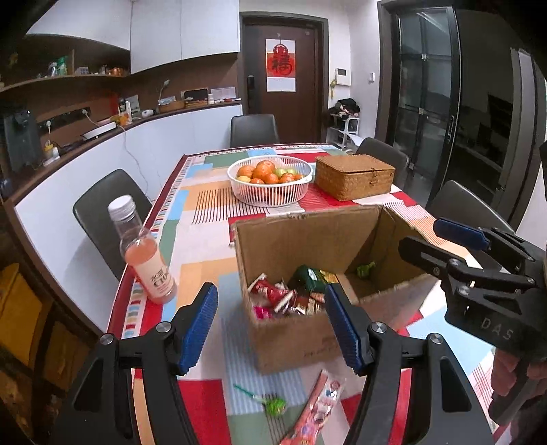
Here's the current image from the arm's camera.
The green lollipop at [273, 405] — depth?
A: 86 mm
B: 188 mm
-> B
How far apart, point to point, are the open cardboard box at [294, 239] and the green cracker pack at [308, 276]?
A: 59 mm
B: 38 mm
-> A
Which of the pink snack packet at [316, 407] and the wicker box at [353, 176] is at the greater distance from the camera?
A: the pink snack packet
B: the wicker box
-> B
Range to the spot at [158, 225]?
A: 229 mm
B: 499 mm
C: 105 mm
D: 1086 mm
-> B
